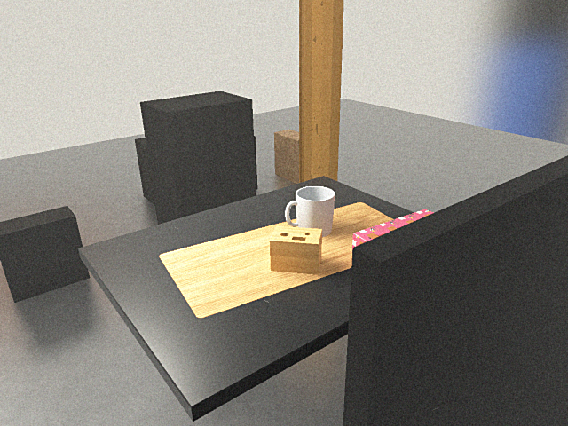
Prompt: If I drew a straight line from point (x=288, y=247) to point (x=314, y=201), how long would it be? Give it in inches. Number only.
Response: 6

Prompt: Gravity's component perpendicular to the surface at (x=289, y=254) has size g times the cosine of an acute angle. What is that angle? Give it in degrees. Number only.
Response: 90

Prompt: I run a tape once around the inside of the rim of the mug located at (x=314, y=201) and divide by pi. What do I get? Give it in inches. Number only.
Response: 3

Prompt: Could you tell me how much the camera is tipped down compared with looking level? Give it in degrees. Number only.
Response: 25

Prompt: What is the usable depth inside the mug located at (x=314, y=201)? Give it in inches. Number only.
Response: 4

